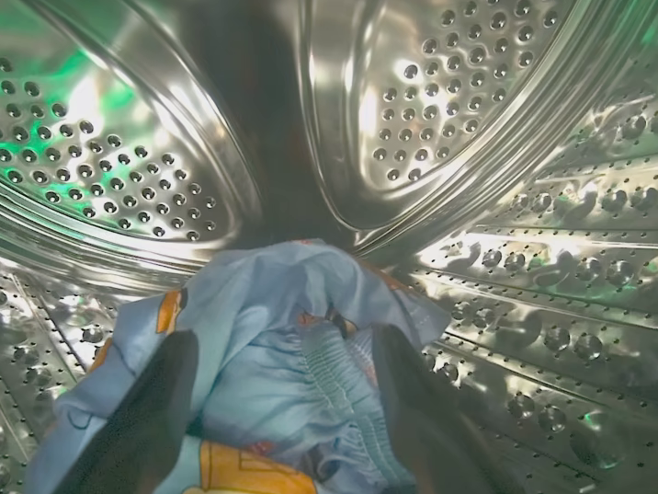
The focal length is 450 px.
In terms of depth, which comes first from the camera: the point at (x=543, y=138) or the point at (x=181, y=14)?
Between the point at (x=543, y=138) and the point at (x=181, y=14), the one that comes first in depth is the point at (x=181, y=14).
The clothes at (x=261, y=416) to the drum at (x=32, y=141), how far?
A straight line from the clothes at (x=261, y=416) to the drum at (x=32, y=141) would be 10.5in long.
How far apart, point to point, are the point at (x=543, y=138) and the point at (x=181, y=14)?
From the point at (x=543, y=138) to the point at (x=181, y=14) it is 9.9in.
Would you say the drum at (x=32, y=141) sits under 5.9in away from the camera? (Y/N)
N.
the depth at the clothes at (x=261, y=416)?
From the look of it, the clothes at (x=261, y=416) are 5.7in from the camera.
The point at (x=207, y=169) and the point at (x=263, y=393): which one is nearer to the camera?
Between the point at (x=263, y=393) and the point at (x=207, y=169), the nearer to the camera turns out to be the point at (x=263, y=393).
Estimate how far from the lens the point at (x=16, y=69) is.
The depth of the point at (x=16, y=69) is 10.4in.
